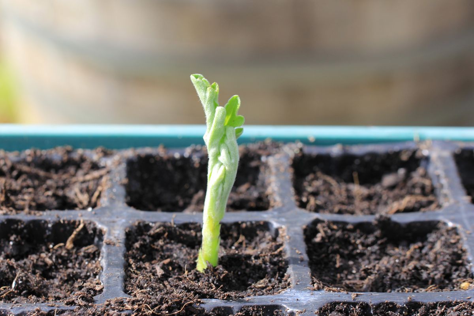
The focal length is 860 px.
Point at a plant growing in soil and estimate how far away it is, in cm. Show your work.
Position in the image: (218, 163)
Edge pixels: (213, 266), (218, 85)
Apparent size = √((218 − 213)² + (266 − 85)²) = 181 px
Physical size ≈ 4.3 cm
Distance = focal length × physical size / apparent size = 860 × 4.3 / 181 = 20.4 cm
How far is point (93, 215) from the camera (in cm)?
23.7
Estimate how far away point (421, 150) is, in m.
0.269
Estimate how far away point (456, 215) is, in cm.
24.2
